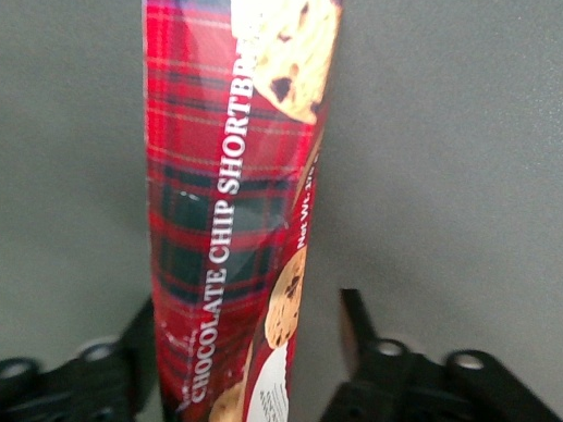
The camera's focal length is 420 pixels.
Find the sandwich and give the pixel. Sandwich not visible
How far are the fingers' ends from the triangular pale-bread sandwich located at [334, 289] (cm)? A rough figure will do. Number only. Not in view
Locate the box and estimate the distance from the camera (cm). [236, 116], 8 centimeters
